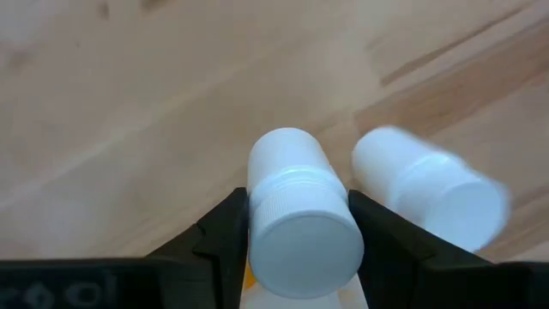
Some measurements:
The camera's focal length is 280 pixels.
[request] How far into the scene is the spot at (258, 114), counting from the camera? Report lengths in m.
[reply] Approx. 0.16 m.
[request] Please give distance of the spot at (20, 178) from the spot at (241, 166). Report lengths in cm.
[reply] Approx. 12 cm.
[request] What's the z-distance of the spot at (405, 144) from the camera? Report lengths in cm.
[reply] Approx. 14 cm.
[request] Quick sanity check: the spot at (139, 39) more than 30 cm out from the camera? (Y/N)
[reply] N.
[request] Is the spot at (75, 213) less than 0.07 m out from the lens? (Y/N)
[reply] N.
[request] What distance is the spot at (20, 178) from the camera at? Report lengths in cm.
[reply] Approx. 15 cm.
